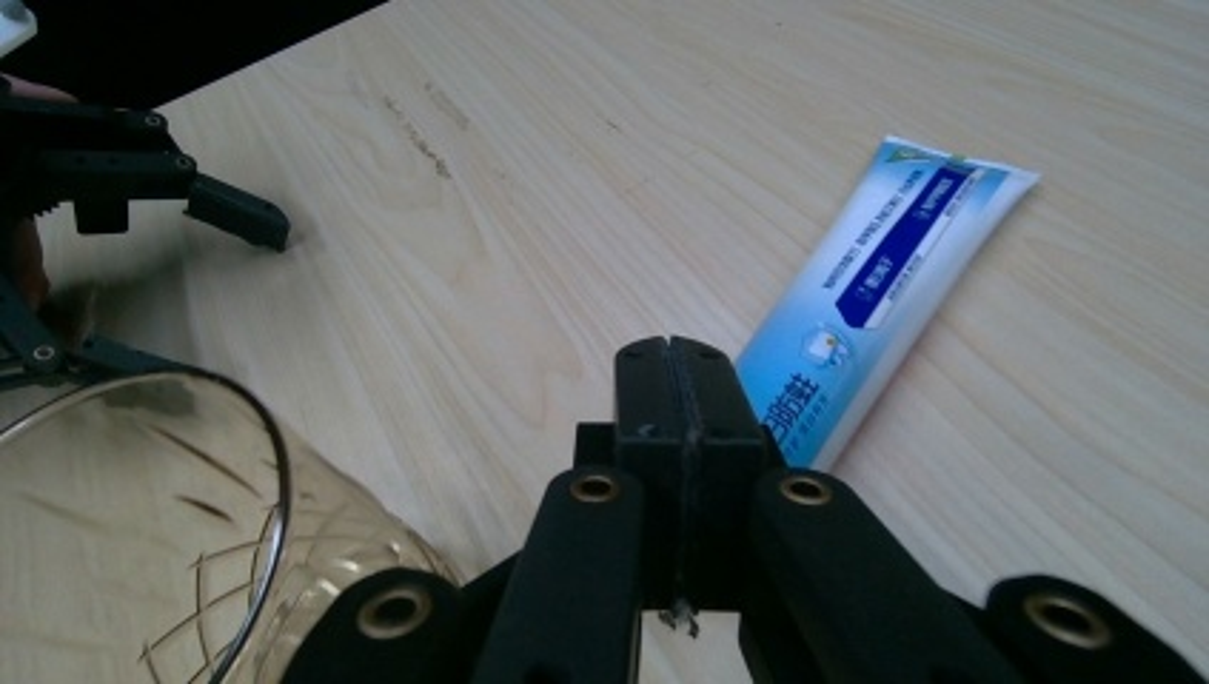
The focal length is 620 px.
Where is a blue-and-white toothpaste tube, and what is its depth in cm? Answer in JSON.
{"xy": [933, 198], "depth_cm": 22.0}
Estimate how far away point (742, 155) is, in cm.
27.6
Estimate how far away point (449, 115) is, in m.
0.331
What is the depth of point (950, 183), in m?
0.225
